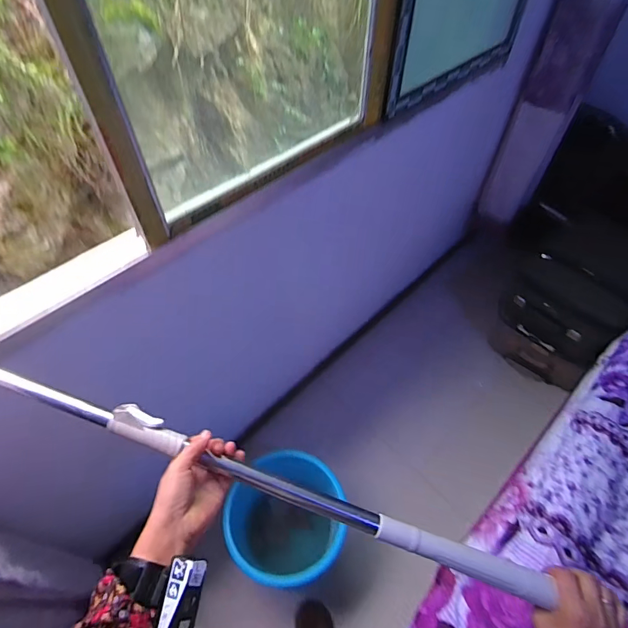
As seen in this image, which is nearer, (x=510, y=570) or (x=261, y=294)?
(x=510, y=570)

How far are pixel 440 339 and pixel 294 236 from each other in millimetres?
910

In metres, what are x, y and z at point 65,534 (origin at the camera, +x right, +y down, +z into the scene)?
(-0.553, 0.491, 0.899)

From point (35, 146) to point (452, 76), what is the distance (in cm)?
233.5

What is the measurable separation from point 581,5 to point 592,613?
1.810 m

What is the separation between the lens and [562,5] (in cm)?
145.8

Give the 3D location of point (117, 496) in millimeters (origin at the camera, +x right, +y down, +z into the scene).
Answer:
(-473, 438, 969)

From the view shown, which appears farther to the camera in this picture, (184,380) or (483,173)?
(483,173)

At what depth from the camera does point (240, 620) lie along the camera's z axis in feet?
4.059

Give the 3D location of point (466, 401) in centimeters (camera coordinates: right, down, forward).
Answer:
(70.4, 40.7, 186.9)

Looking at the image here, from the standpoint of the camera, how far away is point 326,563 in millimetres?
1106

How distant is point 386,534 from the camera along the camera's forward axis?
496 mm

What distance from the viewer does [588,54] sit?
4.659ft

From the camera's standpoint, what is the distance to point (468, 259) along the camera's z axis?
6.176 feet

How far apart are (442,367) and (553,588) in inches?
59.24

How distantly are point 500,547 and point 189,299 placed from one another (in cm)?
107.4

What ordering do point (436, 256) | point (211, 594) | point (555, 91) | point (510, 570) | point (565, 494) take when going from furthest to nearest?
point (436, 256) > point (555, 91) > point (211, 594) > point (565, 494) > point (510, 570)

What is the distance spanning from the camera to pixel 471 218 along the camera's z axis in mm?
1874

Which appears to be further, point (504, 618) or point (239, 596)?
point (239, 596)

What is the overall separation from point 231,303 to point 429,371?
1.072 meters

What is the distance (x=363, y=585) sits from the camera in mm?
1247

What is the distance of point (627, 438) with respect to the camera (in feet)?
3.374

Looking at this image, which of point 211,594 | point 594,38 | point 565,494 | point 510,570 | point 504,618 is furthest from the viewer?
point 594,38
